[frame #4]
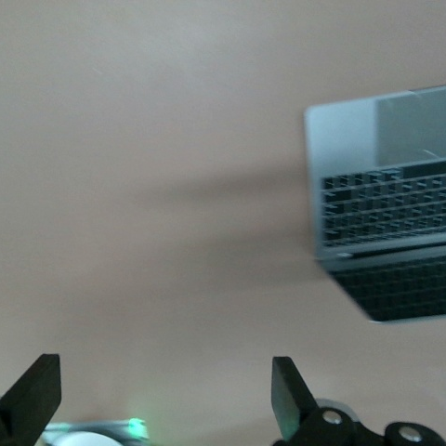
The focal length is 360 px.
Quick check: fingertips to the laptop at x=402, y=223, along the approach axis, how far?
33 cm
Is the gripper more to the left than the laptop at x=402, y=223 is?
yep
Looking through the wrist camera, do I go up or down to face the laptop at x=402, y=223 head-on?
up
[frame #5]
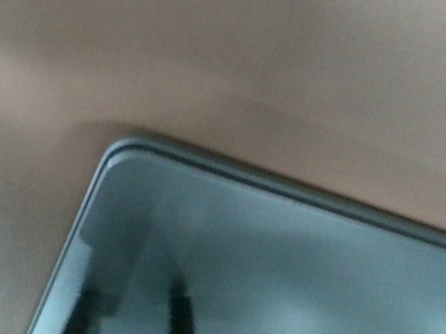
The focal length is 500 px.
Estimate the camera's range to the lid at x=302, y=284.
17 cm
